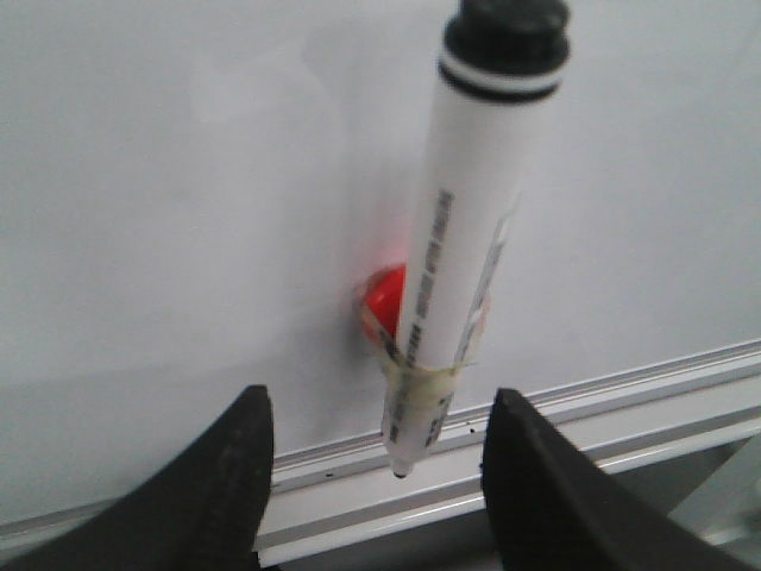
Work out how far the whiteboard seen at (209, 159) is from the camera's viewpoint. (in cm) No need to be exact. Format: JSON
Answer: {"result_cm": 10}
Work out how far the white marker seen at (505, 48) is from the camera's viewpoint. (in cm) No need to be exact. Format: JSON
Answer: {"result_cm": 7}
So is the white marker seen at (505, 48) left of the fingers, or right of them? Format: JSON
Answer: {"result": "right"}
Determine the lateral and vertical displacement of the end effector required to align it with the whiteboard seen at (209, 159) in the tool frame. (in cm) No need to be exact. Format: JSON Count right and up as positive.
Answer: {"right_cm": -3, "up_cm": 5}
